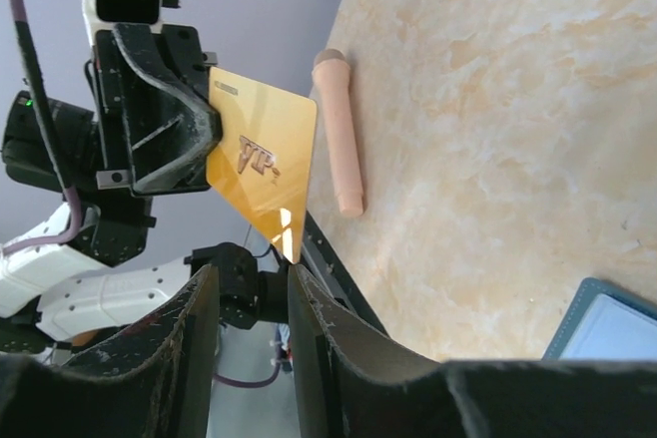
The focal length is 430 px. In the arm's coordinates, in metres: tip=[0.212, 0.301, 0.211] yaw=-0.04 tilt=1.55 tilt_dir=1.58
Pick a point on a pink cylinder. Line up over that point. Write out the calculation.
Pink cylinder: at (339, 132)
Spot straight below the gripper: (614, 344)
Error right in the picture ≈ -0.162 m
Error up in the picture ≈ 0.306 m
Picture right, in the arm's axes = (cos(yaw), sin(yaw)) = (cos(-0.04), sin(-0.04)) = (0.999, -0.040)
Picture up, in the arm's axes = (-sin(yaw), cos(yaw)) = (0.040, 0.999)
Move = error right × picture right + error up × picture up = -0.162 × (0.999, -0.040) + 0.306 × (0.040, 0.999) = (-0.150, 0.312) m
Goal = tip + move = (0.212, 0.301) + (-0.150, 0.312) = (0.062, 0.613) m
Length of the move = √((-0.150)² + 0.312²) = 0.346 m
Lined up already (within 0.02 m)? 0.346 ≥ 0.02, so no
